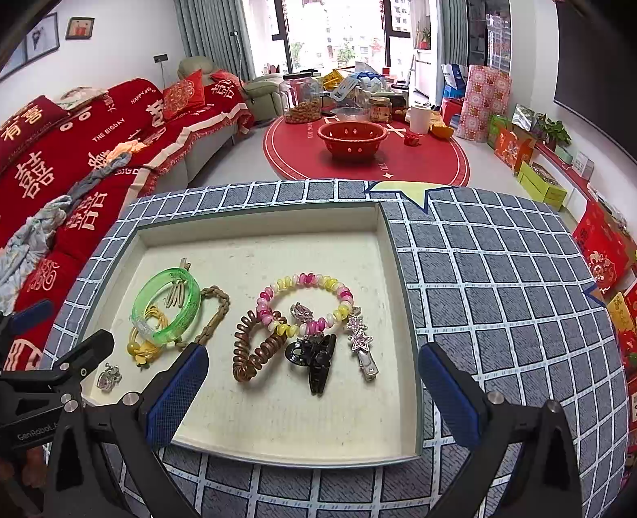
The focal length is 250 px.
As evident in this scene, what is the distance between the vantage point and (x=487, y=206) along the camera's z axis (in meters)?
0.28

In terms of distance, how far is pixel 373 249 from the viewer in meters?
0.24

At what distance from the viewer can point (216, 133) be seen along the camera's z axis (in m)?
1.51

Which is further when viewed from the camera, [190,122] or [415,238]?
[190,122]

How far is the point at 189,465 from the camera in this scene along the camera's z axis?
113 mm

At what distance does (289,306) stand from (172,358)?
0.11 m

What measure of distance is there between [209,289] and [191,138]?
1374 millimetres

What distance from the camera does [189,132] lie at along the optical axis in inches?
46.32

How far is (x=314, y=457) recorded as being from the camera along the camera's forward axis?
12.1cm

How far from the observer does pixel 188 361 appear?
8.4 cm

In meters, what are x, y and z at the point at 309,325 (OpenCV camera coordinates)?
(-0.006, 0.044, 0.163)

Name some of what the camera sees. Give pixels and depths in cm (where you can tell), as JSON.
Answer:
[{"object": "green bangle", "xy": [189, 305]}, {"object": "yellow hair tie", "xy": [142, 349]}, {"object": "heart brooch", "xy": [108, 376], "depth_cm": 15.1}, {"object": "brown coil tie", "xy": [255, 357]}, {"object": "star hair clip", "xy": [361, 342], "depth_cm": 16.7}, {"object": "shallow cream tray", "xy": [383, 256], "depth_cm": 22.0}]

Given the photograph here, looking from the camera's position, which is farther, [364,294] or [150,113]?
[150,113]

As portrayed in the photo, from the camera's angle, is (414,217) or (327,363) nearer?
(327,363)

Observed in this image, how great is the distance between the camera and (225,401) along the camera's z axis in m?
0.15

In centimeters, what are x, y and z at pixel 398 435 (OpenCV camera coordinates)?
(5.3, 11.3, 12.5)

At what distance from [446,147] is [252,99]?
6.230 feet

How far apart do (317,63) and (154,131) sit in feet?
11.11
